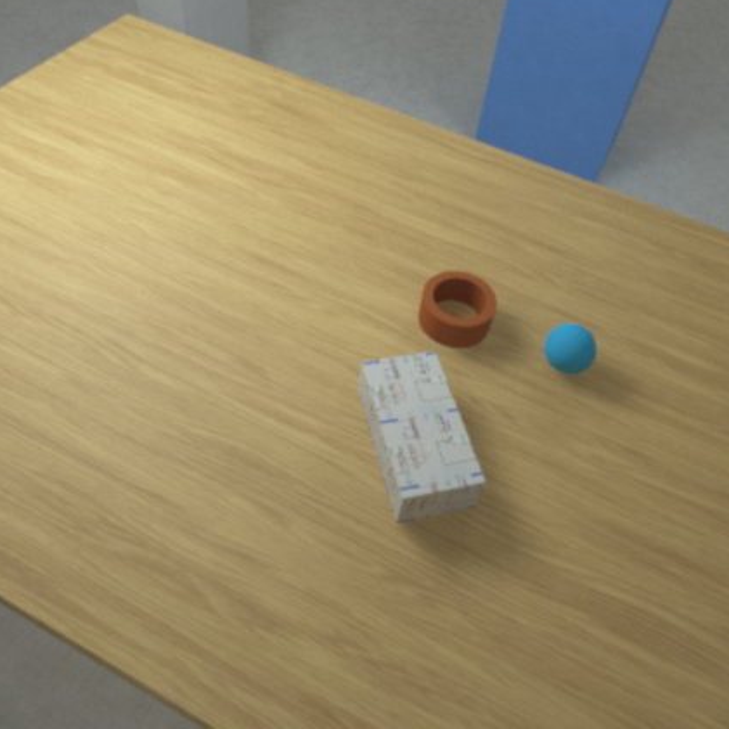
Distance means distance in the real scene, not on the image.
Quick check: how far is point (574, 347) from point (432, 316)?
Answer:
~0.192 m.
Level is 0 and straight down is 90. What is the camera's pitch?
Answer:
~53°.
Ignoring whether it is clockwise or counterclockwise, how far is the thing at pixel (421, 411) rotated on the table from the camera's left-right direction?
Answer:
~76°.
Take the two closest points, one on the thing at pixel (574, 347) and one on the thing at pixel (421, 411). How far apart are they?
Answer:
~0.160 m.
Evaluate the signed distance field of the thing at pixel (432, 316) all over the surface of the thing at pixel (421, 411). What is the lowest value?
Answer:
~0.063 m.
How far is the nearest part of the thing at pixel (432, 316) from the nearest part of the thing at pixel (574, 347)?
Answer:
~0.078 m.
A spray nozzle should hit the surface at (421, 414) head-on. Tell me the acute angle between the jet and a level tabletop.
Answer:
~90°.
